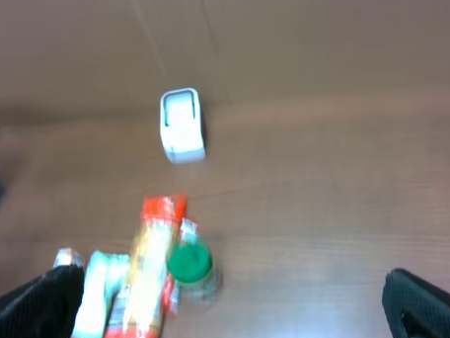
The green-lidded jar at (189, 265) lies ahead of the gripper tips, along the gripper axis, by 0.283m.
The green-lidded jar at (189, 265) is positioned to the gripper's left.
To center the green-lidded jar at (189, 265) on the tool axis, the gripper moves 0.062m left and 0.247m down.
